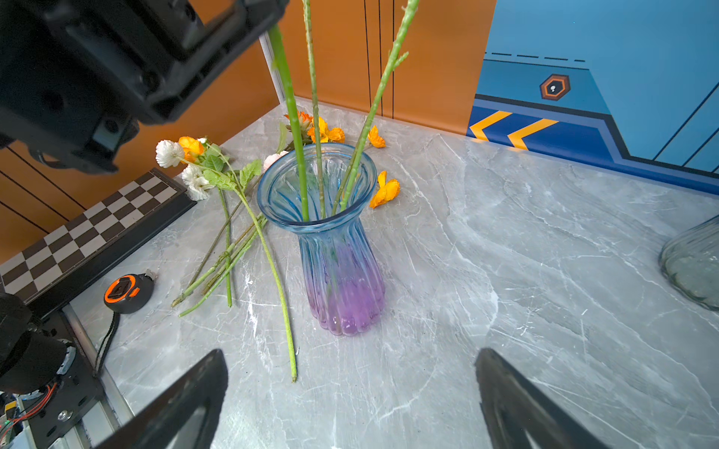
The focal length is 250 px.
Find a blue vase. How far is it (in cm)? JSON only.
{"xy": [343, 278], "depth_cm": 26.0}
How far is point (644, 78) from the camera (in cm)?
40.1
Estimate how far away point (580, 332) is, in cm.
31.1
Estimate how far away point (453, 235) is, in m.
0.423
